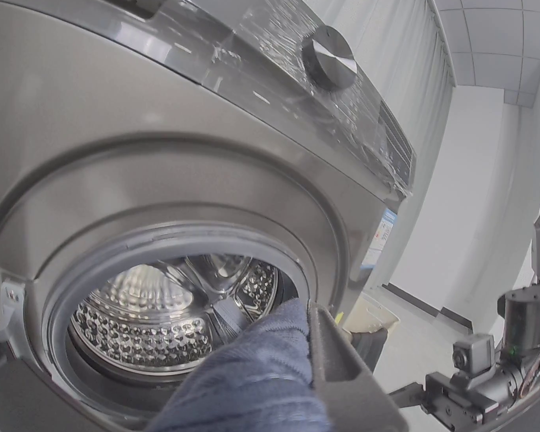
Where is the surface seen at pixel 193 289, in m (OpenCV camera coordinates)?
(-0.203, 0.194, 0.518)

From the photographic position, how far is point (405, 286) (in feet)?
6.681

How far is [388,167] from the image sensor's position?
0.241 m

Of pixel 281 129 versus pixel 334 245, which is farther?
pixel 334 245

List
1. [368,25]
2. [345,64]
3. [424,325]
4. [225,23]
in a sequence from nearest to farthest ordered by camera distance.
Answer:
1. [225,23]
2. [345,64]
3. [368,25]
4. [424,325]

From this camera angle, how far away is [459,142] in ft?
5.712

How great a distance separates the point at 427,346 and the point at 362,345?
3.974ft

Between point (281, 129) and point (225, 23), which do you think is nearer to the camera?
point (225, 23)

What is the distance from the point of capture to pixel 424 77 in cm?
126.0

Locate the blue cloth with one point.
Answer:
(253, 392)

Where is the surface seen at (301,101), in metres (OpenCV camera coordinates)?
(0.024, -0.093, 0.148)

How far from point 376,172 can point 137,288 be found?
1.748 ft

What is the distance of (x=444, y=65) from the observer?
1464 mm

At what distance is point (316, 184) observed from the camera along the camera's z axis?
195mm

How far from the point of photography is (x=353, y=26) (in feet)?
2.412

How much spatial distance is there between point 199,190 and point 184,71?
0.082 m

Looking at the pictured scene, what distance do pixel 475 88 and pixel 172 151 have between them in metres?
3.504

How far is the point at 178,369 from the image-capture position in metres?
0.314
